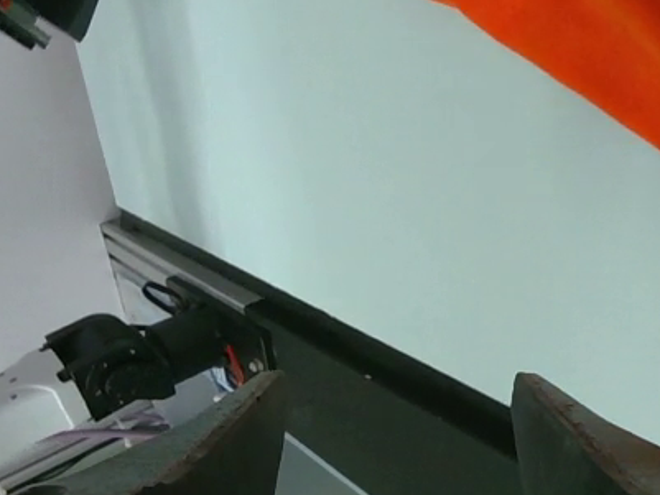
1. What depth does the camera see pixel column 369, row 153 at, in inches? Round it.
15 in
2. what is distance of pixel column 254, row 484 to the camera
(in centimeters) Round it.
11 cm
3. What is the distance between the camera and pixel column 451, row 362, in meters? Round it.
0.39 m
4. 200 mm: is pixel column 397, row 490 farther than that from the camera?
Yes
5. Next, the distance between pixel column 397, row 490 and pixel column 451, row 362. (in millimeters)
155 mm
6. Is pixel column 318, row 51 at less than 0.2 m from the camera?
No
